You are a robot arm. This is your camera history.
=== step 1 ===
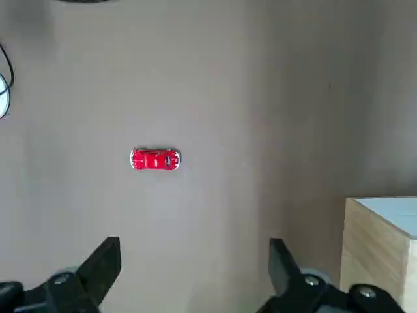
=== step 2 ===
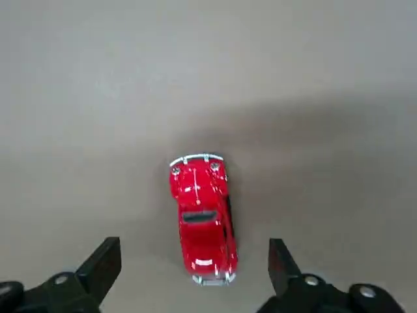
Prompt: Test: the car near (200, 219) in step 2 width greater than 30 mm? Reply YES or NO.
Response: YES

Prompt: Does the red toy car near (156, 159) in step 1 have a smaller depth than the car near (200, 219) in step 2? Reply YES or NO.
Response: NO

